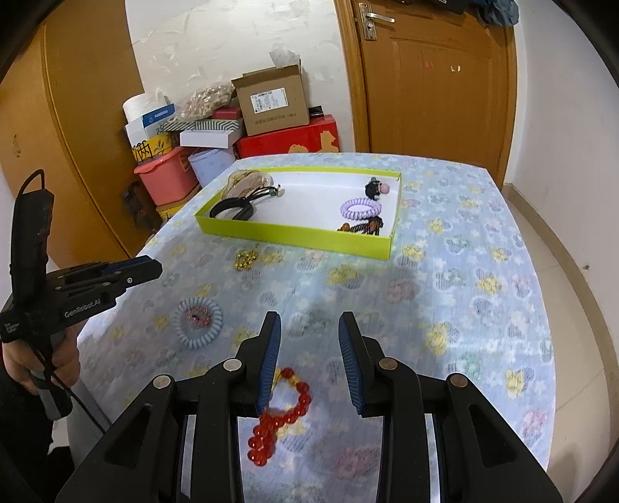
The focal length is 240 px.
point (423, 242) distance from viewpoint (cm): 25.5
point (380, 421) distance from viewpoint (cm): 13.8
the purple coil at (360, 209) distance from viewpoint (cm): 31.0
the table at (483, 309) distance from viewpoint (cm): 17.9
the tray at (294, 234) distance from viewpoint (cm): 26.9
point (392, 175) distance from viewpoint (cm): 32.0
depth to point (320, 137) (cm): 82.9
